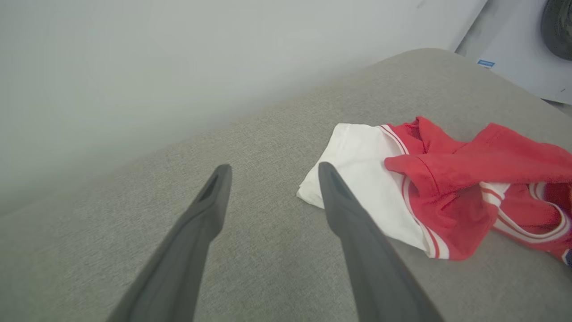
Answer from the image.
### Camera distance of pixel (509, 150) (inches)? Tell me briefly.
Pixel (509, 150) sits 9.1 inches from the camera.

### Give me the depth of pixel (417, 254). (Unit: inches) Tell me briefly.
Pixel (417, 254) has a depth from the camera of 8.0 inches.

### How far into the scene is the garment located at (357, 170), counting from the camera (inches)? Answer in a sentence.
The garment located at (357, 170) has a depth from the camera of 9.6 inches.

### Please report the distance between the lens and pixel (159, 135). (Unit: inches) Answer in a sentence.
From the viewpoint of this photo, pixel (159, 135) is 17.1 inches away.

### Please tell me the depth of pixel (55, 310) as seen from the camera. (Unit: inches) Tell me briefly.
The camera depth at pixel (55, 310) is 6.6 inches.

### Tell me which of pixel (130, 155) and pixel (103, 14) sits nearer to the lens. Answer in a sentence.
Between pixel (103, 14) and pixel (130, 155), the nearer to the camera turns out to be pixel (103, 14).

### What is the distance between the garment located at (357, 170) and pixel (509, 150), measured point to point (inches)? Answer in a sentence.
The actual distance between the garment located at (357, 170) and pixel (509, 150) is close to 6.7 inches.

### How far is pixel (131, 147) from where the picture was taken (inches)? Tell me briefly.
Pixel (131, 147) sits 16.5 inches from the camera.

